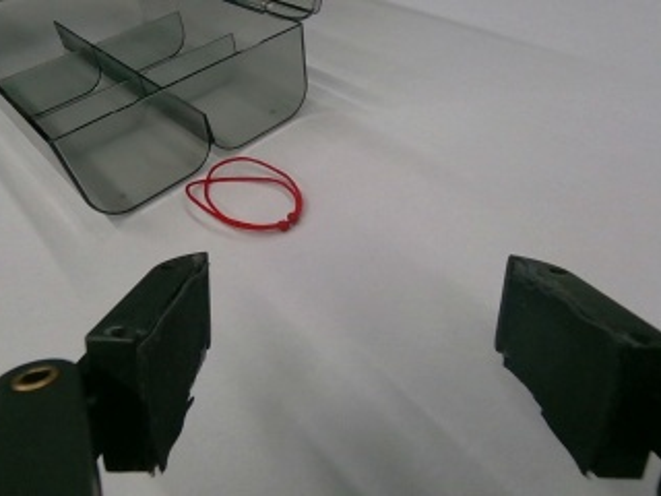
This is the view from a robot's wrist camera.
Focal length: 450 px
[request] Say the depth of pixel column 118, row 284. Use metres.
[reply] About 0.167 m from the camera.
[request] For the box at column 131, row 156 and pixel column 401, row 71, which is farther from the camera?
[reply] Looks like pixel column 401, row 71.
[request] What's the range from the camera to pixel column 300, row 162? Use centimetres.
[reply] Approximately 21.0 cm.
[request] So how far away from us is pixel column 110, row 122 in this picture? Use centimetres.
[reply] Roughly 16.5 cm from the viewpoint.
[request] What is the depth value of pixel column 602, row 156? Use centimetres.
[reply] I'd estimate 19.9 cm.
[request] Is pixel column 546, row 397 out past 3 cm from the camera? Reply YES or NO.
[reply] YES
